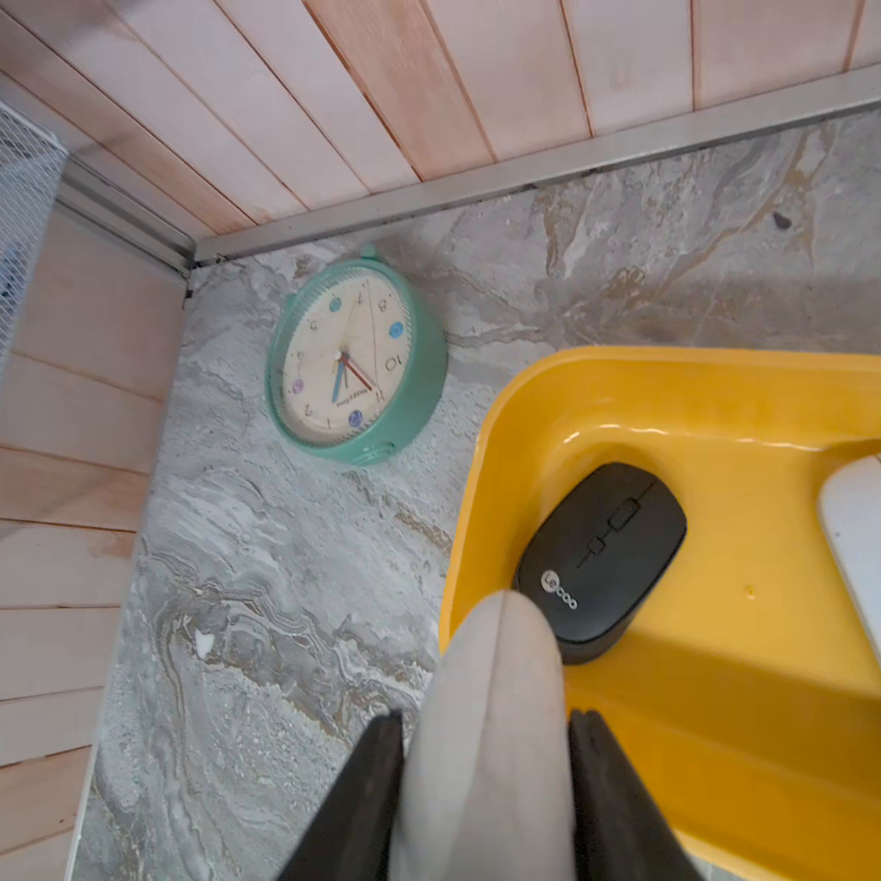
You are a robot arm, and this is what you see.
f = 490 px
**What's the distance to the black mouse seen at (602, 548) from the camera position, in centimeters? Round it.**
around 22 centimeters

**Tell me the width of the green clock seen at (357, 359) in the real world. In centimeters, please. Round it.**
around 12 centimeters

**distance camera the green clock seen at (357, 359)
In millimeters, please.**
around 311 millimeters

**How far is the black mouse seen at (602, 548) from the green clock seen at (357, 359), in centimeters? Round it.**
around 19 centimeters

